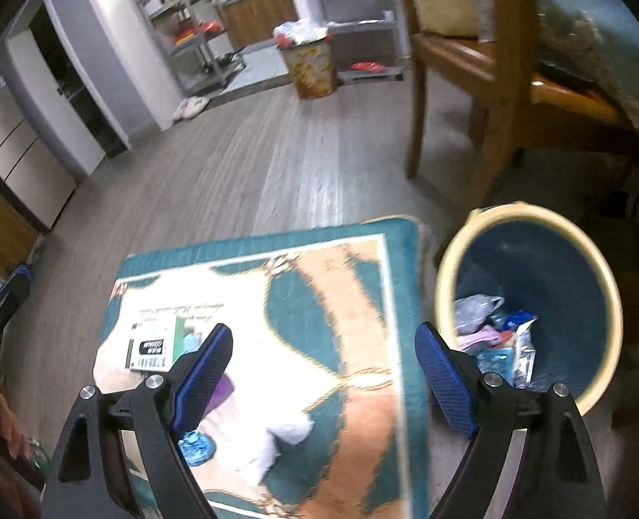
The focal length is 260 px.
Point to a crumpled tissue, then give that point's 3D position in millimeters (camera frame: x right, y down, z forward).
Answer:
(283,437), at (-35, 172, 211)

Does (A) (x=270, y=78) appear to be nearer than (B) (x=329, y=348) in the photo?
No

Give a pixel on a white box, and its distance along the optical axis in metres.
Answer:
(154, 349), 0.268 metres

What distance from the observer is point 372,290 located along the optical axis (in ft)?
0.923

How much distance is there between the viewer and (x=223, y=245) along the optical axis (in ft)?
1.214

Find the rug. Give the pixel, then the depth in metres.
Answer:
[361,321], 0.267 metres

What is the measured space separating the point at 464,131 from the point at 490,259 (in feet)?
2.204

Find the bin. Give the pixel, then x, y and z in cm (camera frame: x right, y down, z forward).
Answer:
(528, 303), at (35.7, 7.7, 33.9)

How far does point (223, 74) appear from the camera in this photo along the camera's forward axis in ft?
5.014

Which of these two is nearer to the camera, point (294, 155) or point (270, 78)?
point (294, 155)

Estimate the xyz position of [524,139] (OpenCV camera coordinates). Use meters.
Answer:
(0.238, -0.140, 0.212)

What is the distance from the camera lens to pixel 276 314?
0.298 metres

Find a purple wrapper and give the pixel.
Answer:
(220, 392)

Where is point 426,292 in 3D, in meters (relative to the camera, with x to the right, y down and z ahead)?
(0.219, 0.067, 0.504)

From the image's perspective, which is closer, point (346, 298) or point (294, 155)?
point (346, 298)

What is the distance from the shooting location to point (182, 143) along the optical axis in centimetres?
120.0

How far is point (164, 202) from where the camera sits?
0.919 m

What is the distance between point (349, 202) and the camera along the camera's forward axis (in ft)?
2.225

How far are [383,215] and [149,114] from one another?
69.11 inches

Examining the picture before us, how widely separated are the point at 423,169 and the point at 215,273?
62.3cm

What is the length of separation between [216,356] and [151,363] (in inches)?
9.91

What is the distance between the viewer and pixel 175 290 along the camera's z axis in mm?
352
